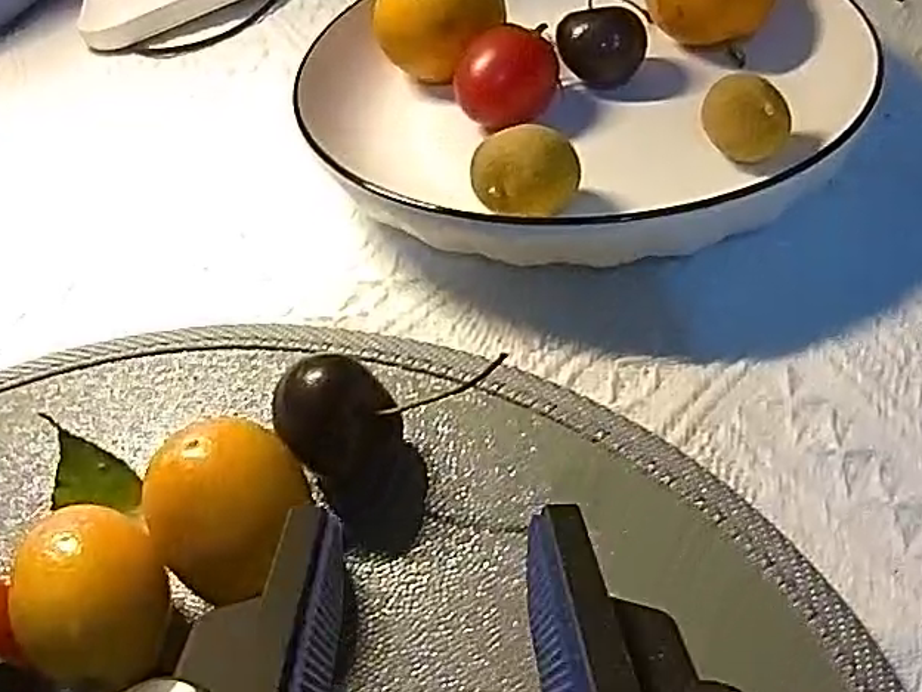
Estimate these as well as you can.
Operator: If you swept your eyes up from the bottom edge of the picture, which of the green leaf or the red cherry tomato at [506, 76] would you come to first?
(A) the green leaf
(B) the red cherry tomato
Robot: A
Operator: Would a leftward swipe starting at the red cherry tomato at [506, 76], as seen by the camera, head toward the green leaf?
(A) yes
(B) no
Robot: A
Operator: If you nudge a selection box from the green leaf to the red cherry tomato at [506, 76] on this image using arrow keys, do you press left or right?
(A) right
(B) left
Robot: A
